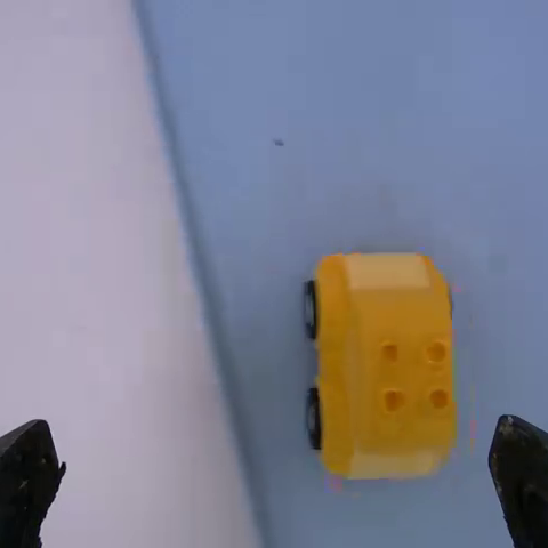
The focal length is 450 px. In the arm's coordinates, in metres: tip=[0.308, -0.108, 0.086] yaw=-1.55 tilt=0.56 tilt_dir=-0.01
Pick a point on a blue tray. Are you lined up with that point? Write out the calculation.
Blue tray: pixel (544, 171)
Where the gripper would land: (269, 379)
Gap right in the image ≈ 0.145 m
Gap up in the image ≈ 0.105 m
Image right, in the arm's axes = (cos(yaw), sin(yaw)) = (cos(-1.55), sin(-1.55)) = (0.021, -1.000)
Image up, in the arm's axes = (-sin(yaw), cos(yaw)) = (1.000, 0.021)
Move = gap right × image right + gap up × image up = 0.145 × (0.021, -1.000) + 0.105 × (1.000, 0.021) = (0.108, -0.143) m
Target = tip + move = (0.308, -0.108) + (0.108, -0.143) = (0.416, -0.251) m
Length of the move = √(0.108² + (-0.143)²) = 0.179 m
Lined up (within 0.02 m)? 0.179 ≥ 0.02, so no
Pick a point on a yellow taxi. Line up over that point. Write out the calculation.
Yellow taxi: pixel (399, 378)
Where the gripper would land: (269, 379)
Gap right in the image ≈ 0.046 m
Gap up in the image ≈ 0.006 m
Image right, in the arm's axes = (cos(yaw), sin(yaw)) = (cos(-1.55), sin(-1.55)) = (0.021, -1.000)
Image up, in the arm's axes = (-sin(yaw), cos(yaw)) = (1.000, 0.021)
Move = gap right × image right + gap up × image up = 0.046 × (0.021, -1.000) + 0.006 × (1.000, 0.021) = (0.007, -0.046) m
Target = tip + move = (0.308, -0.108) + (0.007, -0.046) = (0.315, -0.154) m
Length of the move = √(0.007² + (-0.046)²) = 0.047 m
Lined up to begin with (within 0.02 m)? 0.047 ≥ 0.02, so no
